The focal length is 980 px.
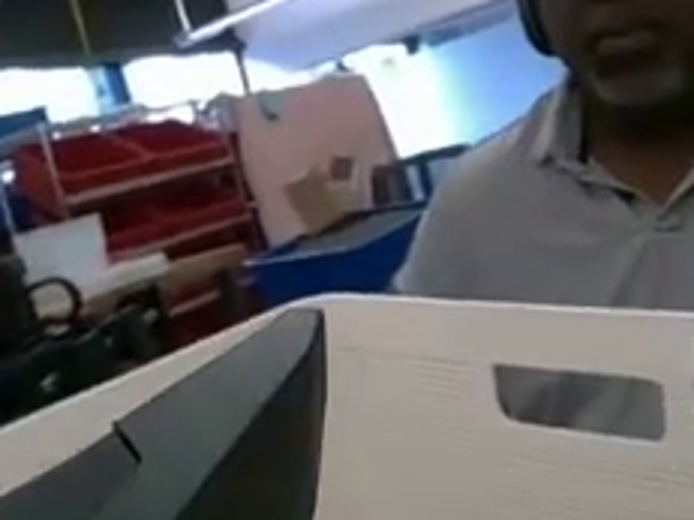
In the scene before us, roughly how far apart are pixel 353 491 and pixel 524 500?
0.340 ft

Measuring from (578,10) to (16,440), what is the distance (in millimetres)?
454

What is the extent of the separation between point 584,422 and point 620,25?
34.3 centimetres

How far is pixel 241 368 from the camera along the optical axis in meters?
0.090

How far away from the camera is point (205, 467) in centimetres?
7.0

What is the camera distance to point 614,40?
64.4cm

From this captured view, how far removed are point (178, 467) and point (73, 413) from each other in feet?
1.149

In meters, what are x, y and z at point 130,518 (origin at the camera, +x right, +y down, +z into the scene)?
(-0.013, 0.016, 0.063)

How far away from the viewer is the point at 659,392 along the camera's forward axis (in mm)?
364

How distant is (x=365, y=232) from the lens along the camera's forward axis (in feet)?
10.235

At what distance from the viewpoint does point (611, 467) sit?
1.276 ft

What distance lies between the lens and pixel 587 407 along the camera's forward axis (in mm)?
392

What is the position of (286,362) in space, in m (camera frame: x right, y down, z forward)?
(-0.005, 0.009, 0.090)

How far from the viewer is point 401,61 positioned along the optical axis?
5340mm

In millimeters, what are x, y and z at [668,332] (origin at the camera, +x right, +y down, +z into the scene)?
(120, 27, 356)

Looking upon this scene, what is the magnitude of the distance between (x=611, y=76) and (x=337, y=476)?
340 mm

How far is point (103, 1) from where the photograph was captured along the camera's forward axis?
5643 millimetres

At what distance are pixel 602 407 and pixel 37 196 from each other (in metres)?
4.362
